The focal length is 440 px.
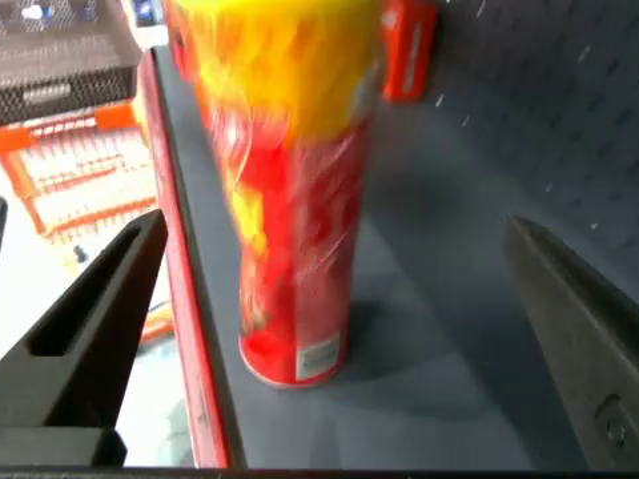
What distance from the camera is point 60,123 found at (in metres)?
0.764

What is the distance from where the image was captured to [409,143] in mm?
478

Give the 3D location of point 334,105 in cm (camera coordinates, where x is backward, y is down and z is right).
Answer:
(-15.1, -4.7, 0.5)

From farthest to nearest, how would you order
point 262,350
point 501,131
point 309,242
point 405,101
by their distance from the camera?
point 405,101 → point 501,131 → point 262,350 → point 309,242

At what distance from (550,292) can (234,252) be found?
10.91 inches

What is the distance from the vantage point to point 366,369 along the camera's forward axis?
28.2 centimetres

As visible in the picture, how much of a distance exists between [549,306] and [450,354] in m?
0.201

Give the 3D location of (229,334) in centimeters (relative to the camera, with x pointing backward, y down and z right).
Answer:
(-29.5, 6.5, -6.2)

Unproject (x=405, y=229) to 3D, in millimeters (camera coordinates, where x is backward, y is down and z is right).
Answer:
(-376, -8, 73)

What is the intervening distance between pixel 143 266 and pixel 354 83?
9.4 cm

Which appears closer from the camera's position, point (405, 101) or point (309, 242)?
point (309, 242)

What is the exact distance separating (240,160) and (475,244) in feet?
0.844

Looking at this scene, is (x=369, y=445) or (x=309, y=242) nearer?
(x=309, y=242)

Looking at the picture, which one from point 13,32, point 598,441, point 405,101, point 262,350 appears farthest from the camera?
point 13,32

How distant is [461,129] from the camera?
45.5 cm

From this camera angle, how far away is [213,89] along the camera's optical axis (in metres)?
0.154

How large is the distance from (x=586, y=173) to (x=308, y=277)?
0.820ft

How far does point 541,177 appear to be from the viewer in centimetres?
36.9

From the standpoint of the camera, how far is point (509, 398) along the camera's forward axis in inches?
10.70

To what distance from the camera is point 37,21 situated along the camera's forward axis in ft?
3.438

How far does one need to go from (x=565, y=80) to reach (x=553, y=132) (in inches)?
1.57

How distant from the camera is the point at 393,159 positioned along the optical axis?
45.4 cm
